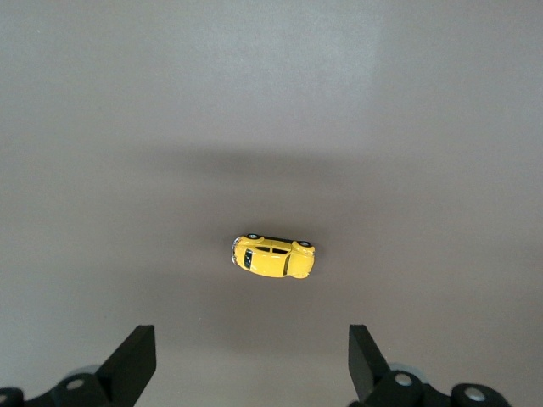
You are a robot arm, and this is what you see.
the point at 450,56 observed depth = 37.2 cm
range to the car at 273,256 = 41.2 cm
distance from camera to the point at 53,31 = 37.1 cm
